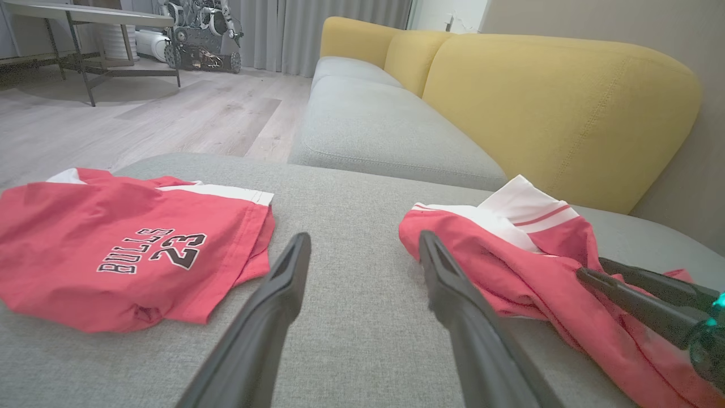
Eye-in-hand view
Which is at a greater distance from the camera, the garment at (x=510, y=266) or the yellow backrest at (x=554, y=113)?
the yellow backrest
Tell me the distance from the viewpoint to the spot at (x=583, y=388).
204 millimeters
How far from the spot at (x=61, y=266) is the garment at (x=510, y=266)?
326 millimeters
